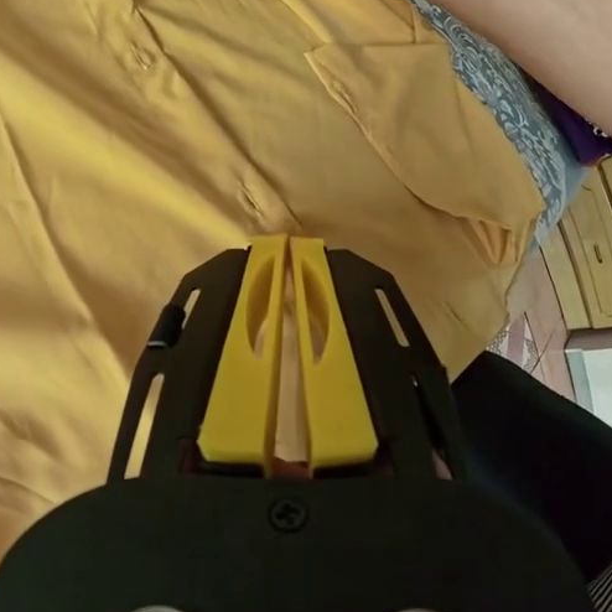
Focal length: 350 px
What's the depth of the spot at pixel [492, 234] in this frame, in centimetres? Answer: 28.7 centimetres
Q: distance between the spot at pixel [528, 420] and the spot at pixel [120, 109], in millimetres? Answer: 391 millimetres
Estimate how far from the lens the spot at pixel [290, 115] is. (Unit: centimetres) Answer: 21.9 centimetres
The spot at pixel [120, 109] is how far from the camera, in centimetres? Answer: 16.9 centimetres
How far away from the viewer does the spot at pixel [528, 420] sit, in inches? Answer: 10.5 inches
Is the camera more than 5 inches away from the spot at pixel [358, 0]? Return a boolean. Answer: true
